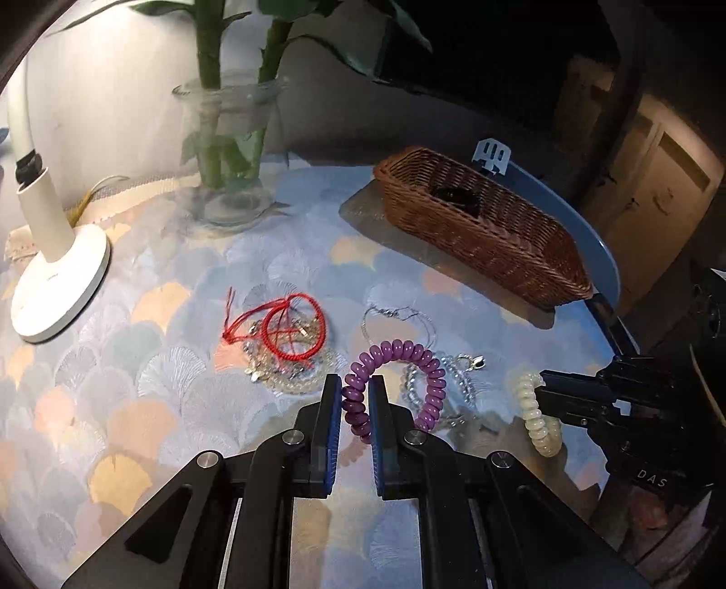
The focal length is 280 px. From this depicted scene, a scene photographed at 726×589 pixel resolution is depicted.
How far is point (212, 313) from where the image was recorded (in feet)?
0.671

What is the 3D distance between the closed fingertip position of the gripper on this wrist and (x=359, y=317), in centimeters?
10.6

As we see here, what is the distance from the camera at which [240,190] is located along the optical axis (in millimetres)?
273

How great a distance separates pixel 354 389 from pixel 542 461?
0.196 metres

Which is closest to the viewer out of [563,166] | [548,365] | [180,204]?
[548,365]

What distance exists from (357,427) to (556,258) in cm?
39.3

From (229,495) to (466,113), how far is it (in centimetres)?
67.8

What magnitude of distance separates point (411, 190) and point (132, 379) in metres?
0.297

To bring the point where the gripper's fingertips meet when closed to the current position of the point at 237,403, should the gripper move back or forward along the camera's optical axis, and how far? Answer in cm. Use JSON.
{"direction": "forward", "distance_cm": 3.7}

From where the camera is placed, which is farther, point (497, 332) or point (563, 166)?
point (563, 166)

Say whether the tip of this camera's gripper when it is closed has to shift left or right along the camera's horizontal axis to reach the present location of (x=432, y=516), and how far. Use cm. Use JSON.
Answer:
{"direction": "right", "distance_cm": 1.8}

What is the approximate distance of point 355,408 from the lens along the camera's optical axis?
0.377ft

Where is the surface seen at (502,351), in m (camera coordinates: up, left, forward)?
(-0.040, -0.140, 0.241)

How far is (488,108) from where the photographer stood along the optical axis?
34.8 centimetres

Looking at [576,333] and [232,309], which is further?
[576,333]

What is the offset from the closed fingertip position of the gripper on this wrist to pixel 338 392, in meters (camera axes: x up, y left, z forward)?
(0.001, 0.007, -0.020)

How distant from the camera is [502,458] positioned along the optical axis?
0.214 feet

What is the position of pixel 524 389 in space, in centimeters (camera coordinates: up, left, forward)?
(-4.8, -10.0, 14.1)

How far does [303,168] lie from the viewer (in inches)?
14.01

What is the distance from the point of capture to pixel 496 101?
1.118 feet

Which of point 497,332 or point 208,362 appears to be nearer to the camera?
point 208,362

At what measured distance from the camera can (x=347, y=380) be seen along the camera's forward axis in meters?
0.121

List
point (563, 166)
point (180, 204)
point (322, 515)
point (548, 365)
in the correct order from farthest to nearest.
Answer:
1. point (563, 166)
2. point (180, 204)
3. point (548, 365)
4. point (322, 515)

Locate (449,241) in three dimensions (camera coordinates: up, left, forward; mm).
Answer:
(79, -106, 303)

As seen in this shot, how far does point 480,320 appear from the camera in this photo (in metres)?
0.260

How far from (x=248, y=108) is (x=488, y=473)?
0.280 meters

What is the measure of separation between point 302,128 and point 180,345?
35.0 cm
